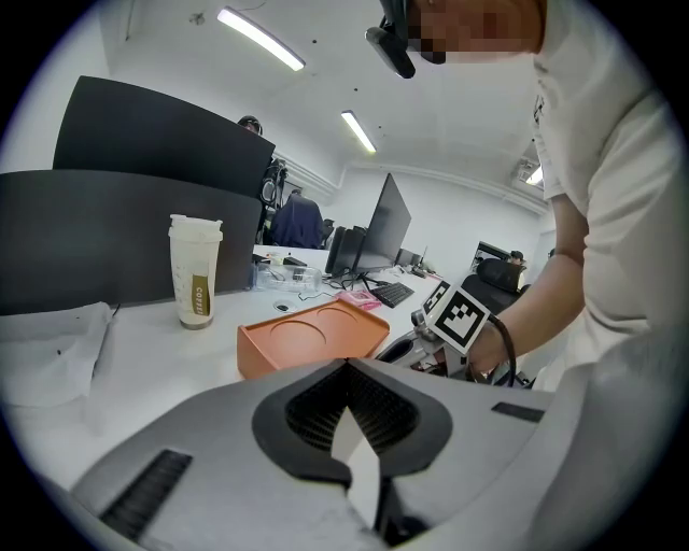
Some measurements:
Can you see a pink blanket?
no
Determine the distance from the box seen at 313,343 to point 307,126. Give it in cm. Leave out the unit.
423
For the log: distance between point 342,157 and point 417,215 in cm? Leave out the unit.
254
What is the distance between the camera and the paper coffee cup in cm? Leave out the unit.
20
